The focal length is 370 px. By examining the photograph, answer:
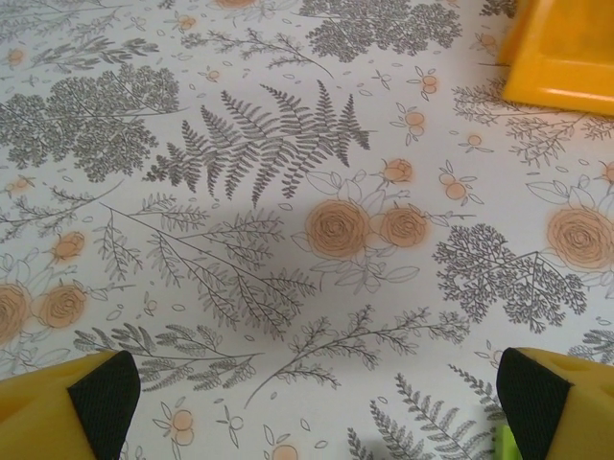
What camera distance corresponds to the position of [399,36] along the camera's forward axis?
293 millimetres

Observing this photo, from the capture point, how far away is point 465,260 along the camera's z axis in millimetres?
223

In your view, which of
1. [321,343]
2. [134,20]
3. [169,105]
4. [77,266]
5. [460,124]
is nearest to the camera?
[321,343]

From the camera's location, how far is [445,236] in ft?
0.75

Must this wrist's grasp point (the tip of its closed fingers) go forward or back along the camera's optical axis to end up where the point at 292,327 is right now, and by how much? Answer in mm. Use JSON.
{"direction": "forward", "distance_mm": 121}

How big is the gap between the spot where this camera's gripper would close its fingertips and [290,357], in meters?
0.12

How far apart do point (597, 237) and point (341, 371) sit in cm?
17.3

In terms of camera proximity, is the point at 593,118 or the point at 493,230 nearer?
the point at 493,230

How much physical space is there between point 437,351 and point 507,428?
47 millimetres

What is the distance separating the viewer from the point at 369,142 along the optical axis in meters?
0.26

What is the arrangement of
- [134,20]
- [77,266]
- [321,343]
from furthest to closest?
[134,20] > [77,266] > [321,343]

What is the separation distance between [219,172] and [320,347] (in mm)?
135

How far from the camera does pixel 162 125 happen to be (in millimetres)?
275

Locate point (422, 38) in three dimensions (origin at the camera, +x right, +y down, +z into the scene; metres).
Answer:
(0.088, -0.150, 0.290)

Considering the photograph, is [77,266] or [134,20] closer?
[77,266]

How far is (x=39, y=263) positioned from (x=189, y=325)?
0.367ft

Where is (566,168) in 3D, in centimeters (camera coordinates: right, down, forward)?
(16.7, -4.1, 24.1)

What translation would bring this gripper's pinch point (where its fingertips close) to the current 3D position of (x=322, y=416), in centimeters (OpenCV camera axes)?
(0.5, 6.4, 10.2)

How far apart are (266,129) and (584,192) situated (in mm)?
213

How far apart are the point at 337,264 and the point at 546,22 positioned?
184 millimetres

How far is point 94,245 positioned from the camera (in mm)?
242

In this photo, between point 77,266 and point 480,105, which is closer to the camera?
point 77,266

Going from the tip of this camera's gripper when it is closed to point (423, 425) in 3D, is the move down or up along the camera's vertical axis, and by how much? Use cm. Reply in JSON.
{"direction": "down", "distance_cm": 6.7}

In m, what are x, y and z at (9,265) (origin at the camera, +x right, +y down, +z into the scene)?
(-0.196, 0.023, 0.240)

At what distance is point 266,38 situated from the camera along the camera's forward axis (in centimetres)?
30.1

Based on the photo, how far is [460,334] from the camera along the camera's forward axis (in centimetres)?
20.7

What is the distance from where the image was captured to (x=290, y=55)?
292 mm
